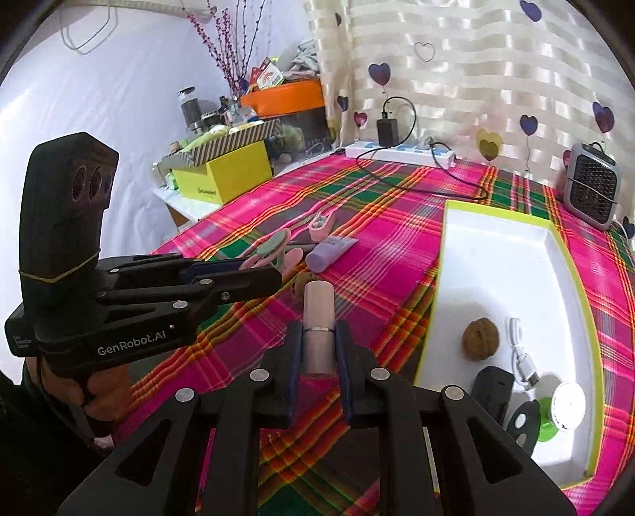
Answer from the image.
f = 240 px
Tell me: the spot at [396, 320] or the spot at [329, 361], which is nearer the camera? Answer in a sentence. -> The closer one is the spot at [329, 361].
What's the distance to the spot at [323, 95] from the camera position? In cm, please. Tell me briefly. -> 49.7 centimeters, roughly.
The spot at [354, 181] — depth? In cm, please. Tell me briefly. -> About 41.9 centimeters.
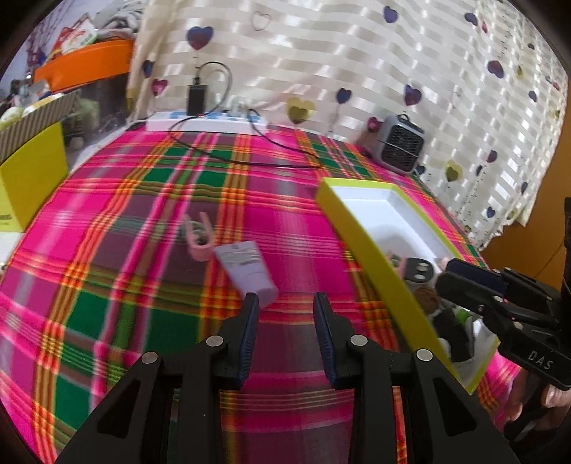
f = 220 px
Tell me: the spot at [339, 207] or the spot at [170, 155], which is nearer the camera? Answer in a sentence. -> The closer one is the spot at [339, 207].
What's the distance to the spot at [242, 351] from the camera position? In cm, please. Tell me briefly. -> 7.5 centimeters, roughly.
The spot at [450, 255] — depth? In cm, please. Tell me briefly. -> About 24.0 centimeters.
